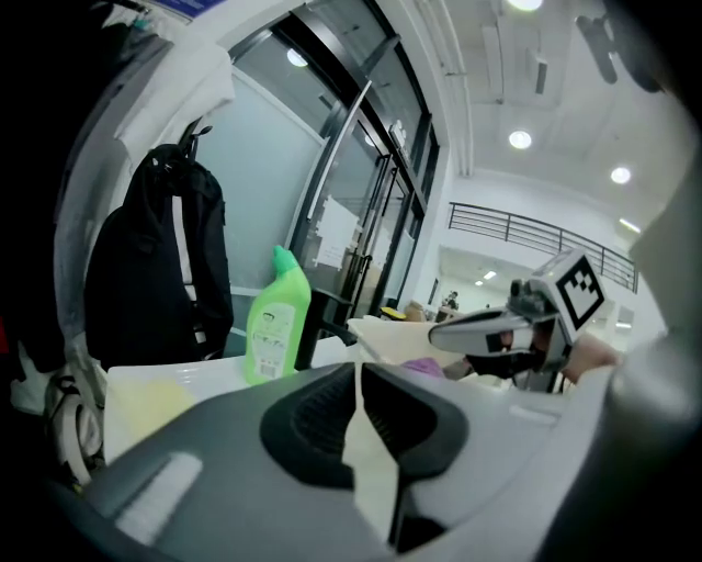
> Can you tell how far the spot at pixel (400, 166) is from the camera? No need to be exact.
Approximately 1.94m.
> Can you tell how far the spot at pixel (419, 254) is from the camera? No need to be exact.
Approximately 3.21m.
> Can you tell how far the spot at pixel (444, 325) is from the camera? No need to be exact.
Approximately 0.17m.
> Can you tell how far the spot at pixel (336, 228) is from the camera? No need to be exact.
Approximately 1.44m.
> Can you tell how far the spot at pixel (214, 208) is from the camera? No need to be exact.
Approximately 0.34m.
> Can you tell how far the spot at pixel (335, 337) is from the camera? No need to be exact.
Approximately 0.51m.
